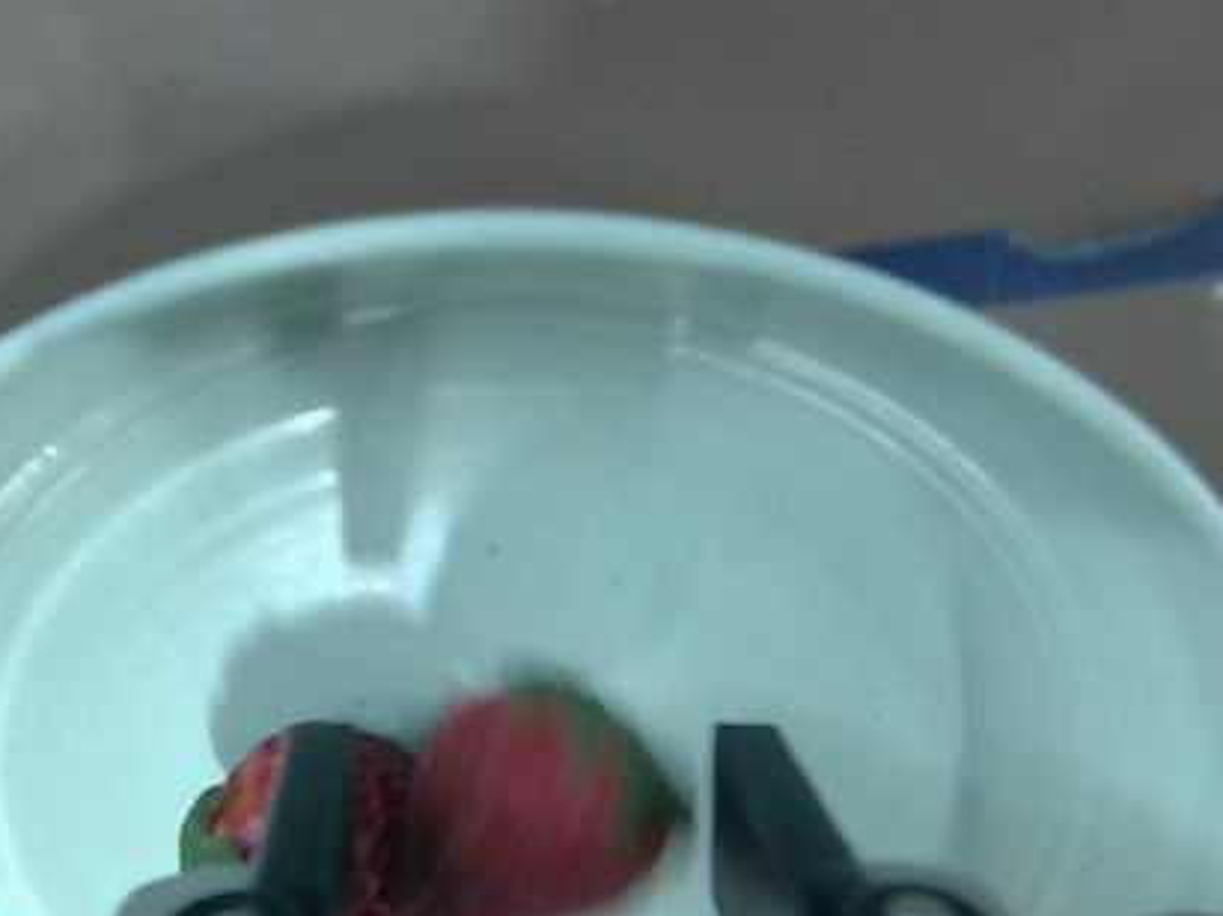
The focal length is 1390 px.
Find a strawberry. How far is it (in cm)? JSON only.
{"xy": [543, 810], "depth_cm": 16.1}
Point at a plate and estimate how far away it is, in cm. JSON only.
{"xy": [364, 468], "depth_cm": 15.9}
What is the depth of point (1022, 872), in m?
0.18
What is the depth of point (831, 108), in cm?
14.5
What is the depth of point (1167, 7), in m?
0.14
